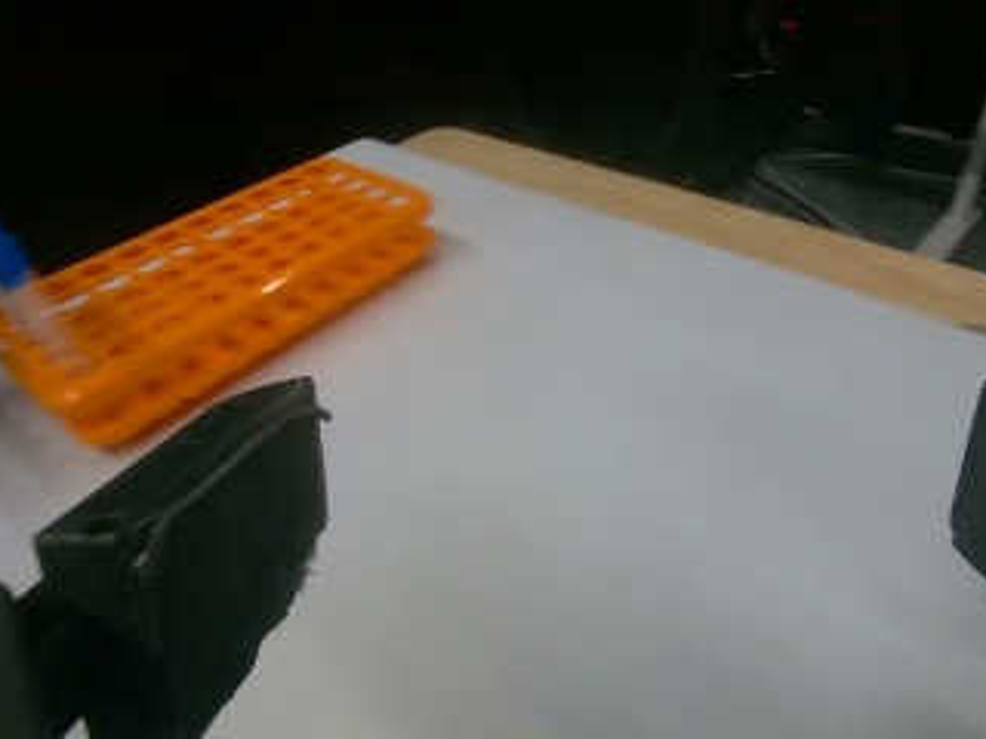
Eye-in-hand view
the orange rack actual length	0.236 m
